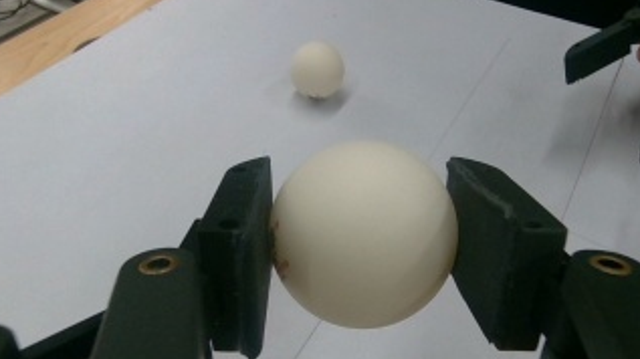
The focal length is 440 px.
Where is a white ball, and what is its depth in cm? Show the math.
Pixel: (317, 71)
Opposite edges: (317, 41), (317, 97)
Span in pixels = 97 - 41 = 56 px
True span: about 3.9 cm
Distance = focal length * true span / span in pixels = 440 * 3.9 / 56 = 30.6 cm
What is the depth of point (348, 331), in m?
0.22
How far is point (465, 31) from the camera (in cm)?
40.0
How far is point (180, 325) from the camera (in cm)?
6.3
